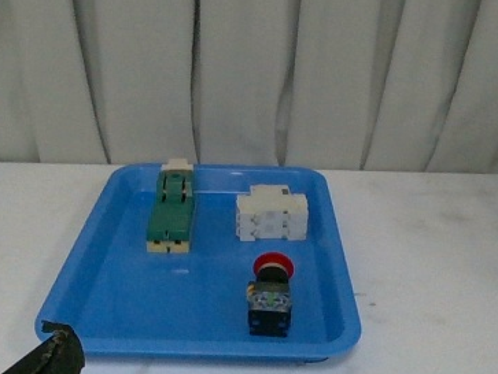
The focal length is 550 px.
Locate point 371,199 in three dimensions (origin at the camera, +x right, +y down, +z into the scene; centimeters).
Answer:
(15.3, 1.6, 68.8)

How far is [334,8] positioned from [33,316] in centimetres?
45.8

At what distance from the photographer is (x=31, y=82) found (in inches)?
26.93

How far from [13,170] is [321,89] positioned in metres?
0.42

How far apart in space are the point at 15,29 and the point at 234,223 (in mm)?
346

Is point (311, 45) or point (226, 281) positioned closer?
point (226, 281)

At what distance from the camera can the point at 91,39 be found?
2.193 feet

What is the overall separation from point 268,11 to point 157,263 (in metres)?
0.31

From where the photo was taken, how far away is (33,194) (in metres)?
0.68

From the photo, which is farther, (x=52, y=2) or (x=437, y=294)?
(x=52, y=2)

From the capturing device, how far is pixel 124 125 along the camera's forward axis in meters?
0.72

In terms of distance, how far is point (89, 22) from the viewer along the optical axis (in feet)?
2.16

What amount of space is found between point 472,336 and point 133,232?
0.36m

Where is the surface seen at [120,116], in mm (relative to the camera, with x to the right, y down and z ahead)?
(-166, -90, 712)

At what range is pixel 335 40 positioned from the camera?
0.66 metres

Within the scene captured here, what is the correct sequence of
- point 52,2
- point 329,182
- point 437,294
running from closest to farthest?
1. point 437,294
2. point 52,2
3. point 329,182

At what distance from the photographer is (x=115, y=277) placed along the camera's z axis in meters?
0.53

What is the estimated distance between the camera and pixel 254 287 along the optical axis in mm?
473

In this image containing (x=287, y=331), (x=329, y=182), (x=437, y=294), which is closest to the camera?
(x=287, y=331)

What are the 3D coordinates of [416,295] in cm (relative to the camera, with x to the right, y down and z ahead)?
(16.2, 10.5, 52.4)

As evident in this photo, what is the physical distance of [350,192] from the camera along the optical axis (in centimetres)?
70.1

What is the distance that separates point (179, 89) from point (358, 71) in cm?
22.2

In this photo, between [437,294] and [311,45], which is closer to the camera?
[437,294]
